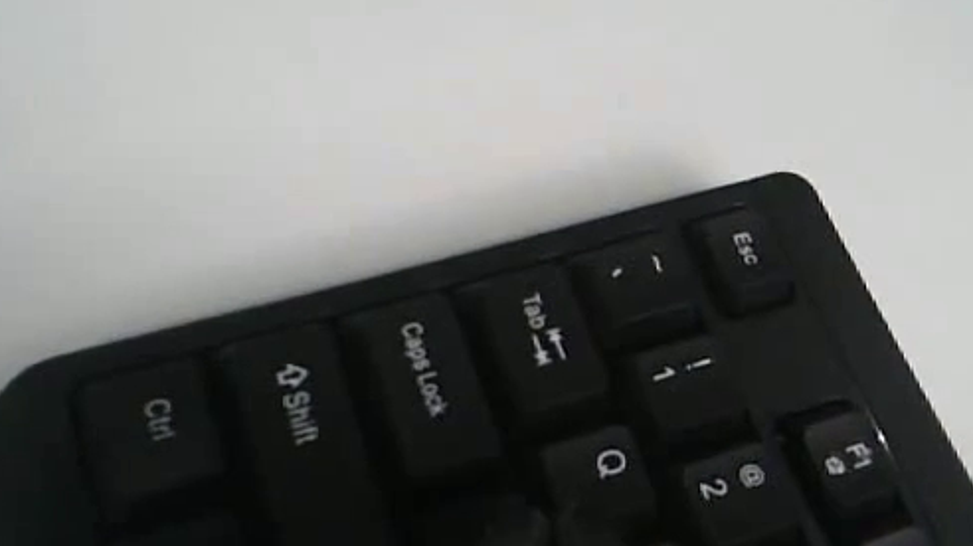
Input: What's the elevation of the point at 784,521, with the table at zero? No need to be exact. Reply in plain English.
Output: Measured up from the table, the point at 784,521 is at 2 cm.
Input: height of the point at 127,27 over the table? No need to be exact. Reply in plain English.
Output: Relative to the table, the height of the point at 127,27 is 0 cm.
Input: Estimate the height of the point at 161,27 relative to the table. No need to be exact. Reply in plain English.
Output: Measured up from the table, the point at 161,27 is at 0 cm.
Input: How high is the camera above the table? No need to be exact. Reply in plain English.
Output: The lens's height over the table is 15 cm.
